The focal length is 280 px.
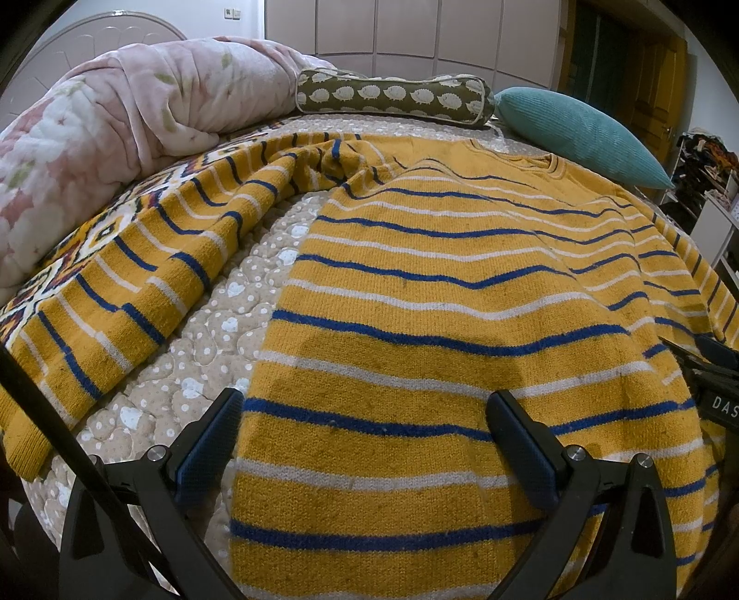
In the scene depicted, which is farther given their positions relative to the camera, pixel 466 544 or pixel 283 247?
pixel 283 247

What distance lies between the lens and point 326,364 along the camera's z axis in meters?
0.103

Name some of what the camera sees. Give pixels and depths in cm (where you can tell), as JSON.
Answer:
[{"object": "yellow sweater", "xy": [439, 296], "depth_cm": 13.4}, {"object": "hedgehog-print bolster", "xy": [393, 95], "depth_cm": 43.1}, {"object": "dotted beige bedspread", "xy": [208, 351], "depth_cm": 11.5}, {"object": "pink floral quilt", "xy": [116, 125]}]

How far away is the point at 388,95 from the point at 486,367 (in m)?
0.544

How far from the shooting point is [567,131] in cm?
34.8

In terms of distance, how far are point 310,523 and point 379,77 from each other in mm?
650

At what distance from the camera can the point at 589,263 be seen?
0.517 ft

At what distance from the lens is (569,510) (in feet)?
0.134

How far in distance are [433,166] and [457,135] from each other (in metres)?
0.282

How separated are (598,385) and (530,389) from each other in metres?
0.032

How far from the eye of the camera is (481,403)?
0.328 ft

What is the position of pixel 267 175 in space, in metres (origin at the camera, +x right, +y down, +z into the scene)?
(-0.072, -0.096, 0.180)

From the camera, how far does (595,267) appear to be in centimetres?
15.2

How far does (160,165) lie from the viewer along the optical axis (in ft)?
1.084

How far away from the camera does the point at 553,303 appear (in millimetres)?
113

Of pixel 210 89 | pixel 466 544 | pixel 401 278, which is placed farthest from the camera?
pixel 210 89

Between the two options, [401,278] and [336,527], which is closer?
[336,527]

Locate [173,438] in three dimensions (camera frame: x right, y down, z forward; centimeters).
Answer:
(-7.4, 4.9, 8.2)
